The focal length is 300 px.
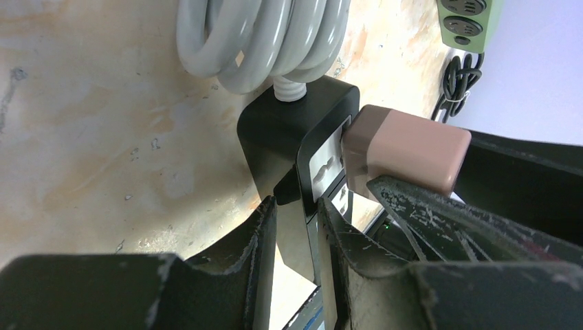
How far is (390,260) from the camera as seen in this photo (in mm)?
73

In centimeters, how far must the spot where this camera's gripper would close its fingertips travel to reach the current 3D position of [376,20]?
12.7

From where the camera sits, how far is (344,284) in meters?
0.068

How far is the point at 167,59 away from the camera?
87mm

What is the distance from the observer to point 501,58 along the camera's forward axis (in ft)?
1.789

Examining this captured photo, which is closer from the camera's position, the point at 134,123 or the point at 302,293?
the point at 134,123

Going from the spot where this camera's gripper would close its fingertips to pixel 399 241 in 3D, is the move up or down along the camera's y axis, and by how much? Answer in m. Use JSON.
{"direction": "down", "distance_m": 0.097}

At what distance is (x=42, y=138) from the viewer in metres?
0.070

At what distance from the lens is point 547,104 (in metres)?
0.535

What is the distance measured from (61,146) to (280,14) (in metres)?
0.064

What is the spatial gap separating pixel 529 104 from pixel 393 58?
47.7 cm

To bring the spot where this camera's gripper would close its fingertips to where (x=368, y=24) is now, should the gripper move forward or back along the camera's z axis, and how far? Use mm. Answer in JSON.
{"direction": "forward", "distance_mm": 30}

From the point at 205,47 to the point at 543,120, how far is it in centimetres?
68.1

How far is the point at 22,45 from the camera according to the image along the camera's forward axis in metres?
0.061

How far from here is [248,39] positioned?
0.073m

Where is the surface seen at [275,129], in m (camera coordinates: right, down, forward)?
(-0.008, -0.014, 0.114)

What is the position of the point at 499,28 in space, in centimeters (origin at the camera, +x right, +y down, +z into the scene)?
(36.6, -24.6, 52.8)

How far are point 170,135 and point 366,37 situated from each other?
0.458 ft

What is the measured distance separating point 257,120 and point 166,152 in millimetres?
36

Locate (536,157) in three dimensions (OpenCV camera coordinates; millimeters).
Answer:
(90, -3, 110)

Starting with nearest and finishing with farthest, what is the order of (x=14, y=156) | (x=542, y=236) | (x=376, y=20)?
(x=14, y=156)
(x=542, y=236)
(x=376, y=20)

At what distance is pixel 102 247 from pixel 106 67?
57 millimetres

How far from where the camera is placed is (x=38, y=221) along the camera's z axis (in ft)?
0.253

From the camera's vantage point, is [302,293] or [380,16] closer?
[380,16]

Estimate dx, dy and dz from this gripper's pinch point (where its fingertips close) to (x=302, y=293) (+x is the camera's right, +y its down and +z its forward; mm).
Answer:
(7, 117, 165)

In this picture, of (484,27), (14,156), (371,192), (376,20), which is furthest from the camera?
(484,27)
